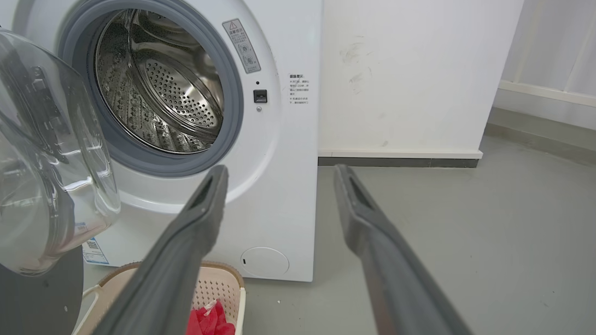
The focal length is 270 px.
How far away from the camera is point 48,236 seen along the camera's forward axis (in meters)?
0.235

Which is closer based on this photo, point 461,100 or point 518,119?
point 461,100

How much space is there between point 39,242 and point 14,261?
29 mm

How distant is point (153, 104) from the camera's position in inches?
31.51

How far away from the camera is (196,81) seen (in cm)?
81.6

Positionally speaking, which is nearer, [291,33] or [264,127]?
[291,33]

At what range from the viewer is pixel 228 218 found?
0.568 m

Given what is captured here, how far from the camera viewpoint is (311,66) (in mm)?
401

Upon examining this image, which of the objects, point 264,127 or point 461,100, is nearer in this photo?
point 264,127

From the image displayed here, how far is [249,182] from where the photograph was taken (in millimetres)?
525

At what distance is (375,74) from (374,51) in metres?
0.082

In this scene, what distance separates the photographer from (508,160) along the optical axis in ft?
3.995

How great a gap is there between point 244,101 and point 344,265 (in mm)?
529

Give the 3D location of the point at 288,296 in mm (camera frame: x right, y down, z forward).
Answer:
(-26, 317, 672)

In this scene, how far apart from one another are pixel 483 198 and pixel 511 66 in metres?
0.675

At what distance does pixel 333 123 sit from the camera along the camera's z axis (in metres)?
1.092

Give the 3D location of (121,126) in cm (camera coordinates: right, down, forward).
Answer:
(-39.7, -9.2, 56.9)

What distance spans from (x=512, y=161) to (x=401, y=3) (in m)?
0.839

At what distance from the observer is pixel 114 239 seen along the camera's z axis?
0.628 metres

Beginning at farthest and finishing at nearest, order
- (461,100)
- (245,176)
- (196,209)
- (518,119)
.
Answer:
(518,119) > (461,100) > (245,176) > (196,209)

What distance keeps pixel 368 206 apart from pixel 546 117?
169.2 centimetres

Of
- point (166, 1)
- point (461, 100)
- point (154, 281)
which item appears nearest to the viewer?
point (154, 281)

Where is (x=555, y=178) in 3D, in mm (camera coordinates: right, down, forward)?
(993, 44, 1093)
